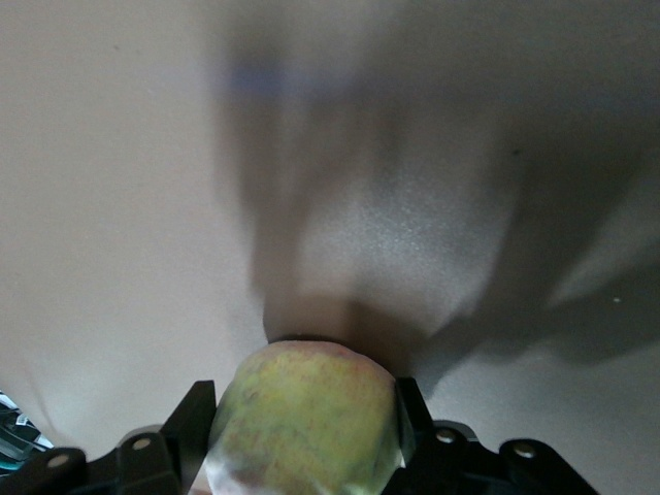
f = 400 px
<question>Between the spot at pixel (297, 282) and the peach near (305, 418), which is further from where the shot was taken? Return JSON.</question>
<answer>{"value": "spot at pixel (297, 282)"}</answer>
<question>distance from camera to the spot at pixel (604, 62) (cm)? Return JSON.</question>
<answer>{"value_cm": 7.4}</answer>
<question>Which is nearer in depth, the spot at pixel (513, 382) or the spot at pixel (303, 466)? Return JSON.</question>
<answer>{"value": "spot at pixel (303, 466)"}</answer>
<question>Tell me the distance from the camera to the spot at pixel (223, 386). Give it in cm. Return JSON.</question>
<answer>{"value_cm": 22.9}</answer>
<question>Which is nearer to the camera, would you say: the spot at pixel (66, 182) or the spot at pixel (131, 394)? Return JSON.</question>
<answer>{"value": "spot at pixel (66, 182)"}</answer>
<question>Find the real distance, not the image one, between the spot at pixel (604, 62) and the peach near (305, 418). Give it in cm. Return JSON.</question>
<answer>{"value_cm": 11.6}</answer>
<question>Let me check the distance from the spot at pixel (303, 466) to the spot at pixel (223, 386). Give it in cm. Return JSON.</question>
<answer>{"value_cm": 12.7}</answer>
